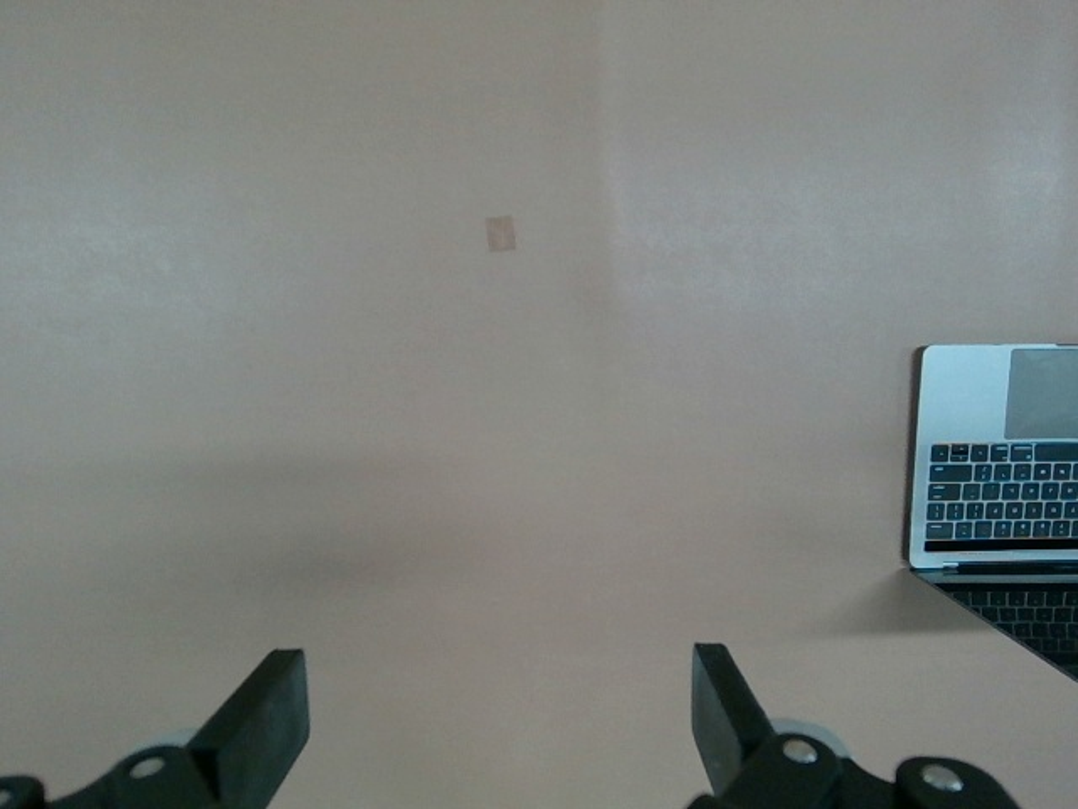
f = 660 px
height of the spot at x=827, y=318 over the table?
approx. 0.000 meters
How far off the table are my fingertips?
approx. 0.426 meters
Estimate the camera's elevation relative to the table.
approx. 0.581 meters
